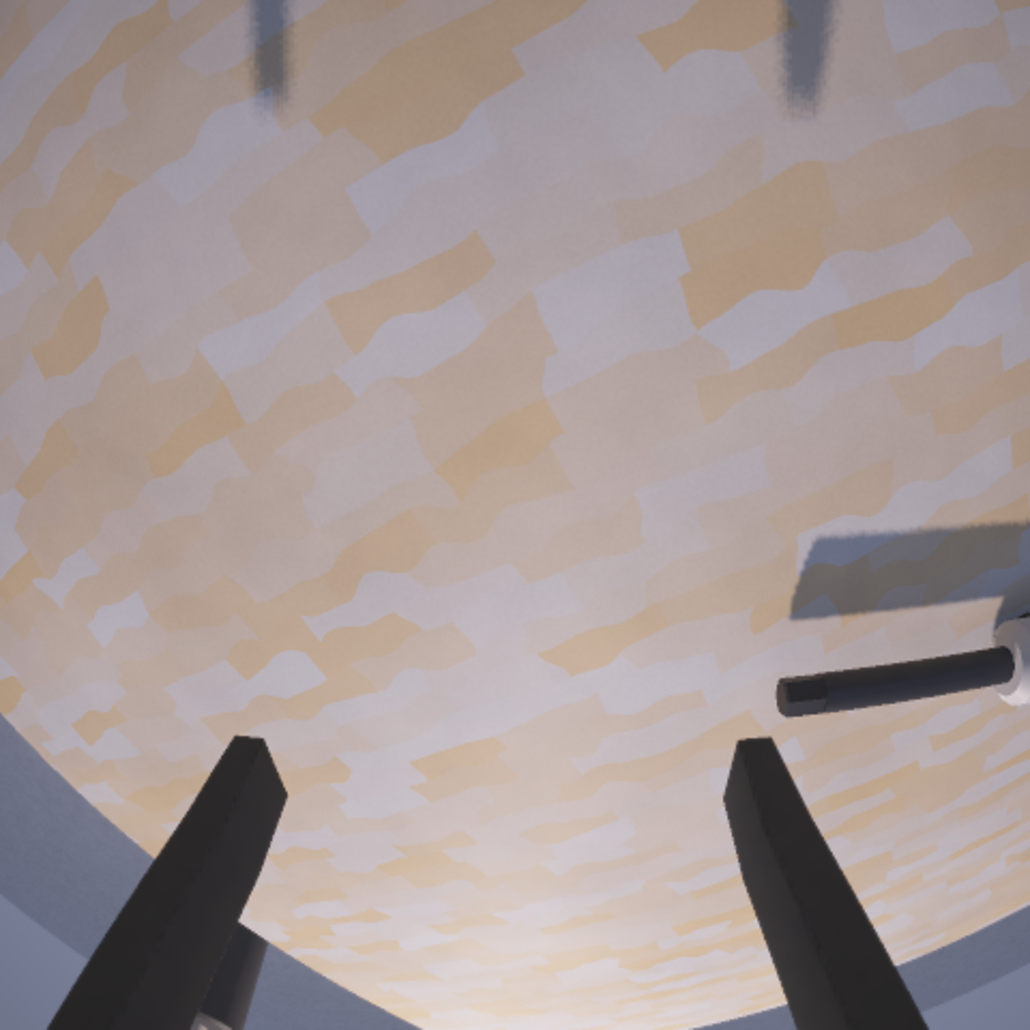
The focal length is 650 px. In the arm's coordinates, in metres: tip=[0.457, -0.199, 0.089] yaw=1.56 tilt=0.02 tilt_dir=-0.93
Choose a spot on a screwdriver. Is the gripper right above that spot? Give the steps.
Screwdriver: pixel (1020, 659)
Spot straight below the gripper: (513, 605)
Gap right in the picture: about 0.128 m
Gap up in the picture: about -0.011 m
Picture right, in the arm's axes = (cos(yaw), sin(yaw)) = (cos(1.56), sin(1.56)) = (0.011, 1.000)
Picture up, in the arm's axes = (-sin(yaw), cos(yaw)) = (-1.000, 0.011)
Move = gap right * picture right + gap up * picture up = 0.128 * (0.011, 1.000) + (-0.011) * (-1.000, 0.011) = (0.012, 0.128) m
Goal = tip + move = (0.457, -0.199) + (0.012, 0.128) = (0.469, -0.071) m
Length of the move = sqrt(0.012^2 + 0.128^2) = 0.129 m
Lined up (within 0.02 m)? 0.129 >= 0.02, so no
